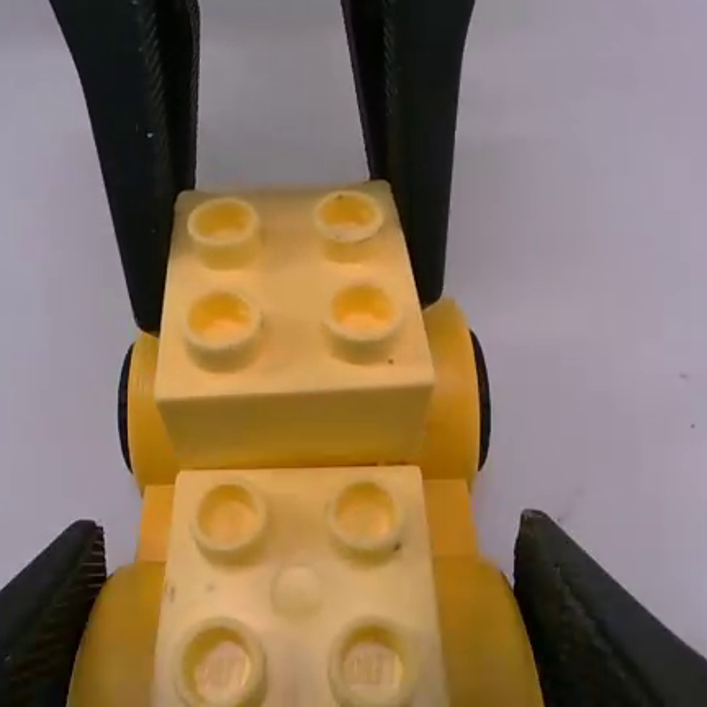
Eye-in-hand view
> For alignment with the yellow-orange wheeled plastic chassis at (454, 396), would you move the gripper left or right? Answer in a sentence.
Relative to my fingers, the yellow-orange wheeled plastic chassis at (454, 396) is on my right.
